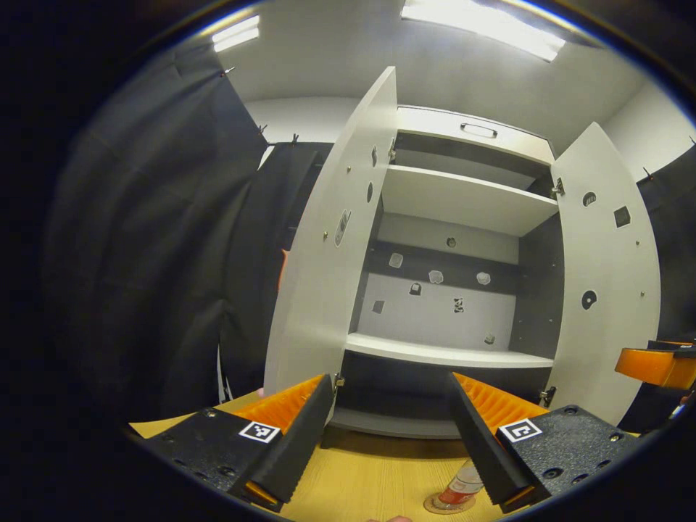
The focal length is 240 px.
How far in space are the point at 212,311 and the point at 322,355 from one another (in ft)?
2.596

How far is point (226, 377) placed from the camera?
2.729 ft

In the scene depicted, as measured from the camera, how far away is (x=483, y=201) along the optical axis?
1.726 feet

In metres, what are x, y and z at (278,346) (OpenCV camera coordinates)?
(-0.064, 0.083, 0.184)

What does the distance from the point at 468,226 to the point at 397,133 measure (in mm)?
421

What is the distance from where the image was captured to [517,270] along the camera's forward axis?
624mm

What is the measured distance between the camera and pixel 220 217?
34.74 inches

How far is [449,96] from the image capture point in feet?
3.988

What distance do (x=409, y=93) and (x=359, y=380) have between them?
210.1 centimetres

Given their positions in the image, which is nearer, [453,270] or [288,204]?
[453,270]

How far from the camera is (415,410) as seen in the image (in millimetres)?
460

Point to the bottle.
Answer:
[460, 484]

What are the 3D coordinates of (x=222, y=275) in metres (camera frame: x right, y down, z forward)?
(-0.564, 0.066, 0.922)

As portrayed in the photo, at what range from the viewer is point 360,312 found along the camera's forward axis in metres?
0.697

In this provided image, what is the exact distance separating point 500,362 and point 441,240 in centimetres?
48.3

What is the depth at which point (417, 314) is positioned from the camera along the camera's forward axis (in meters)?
0.664

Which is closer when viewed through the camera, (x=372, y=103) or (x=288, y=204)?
(x=372, y=103)

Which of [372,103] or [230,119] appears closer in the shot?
[372,103]
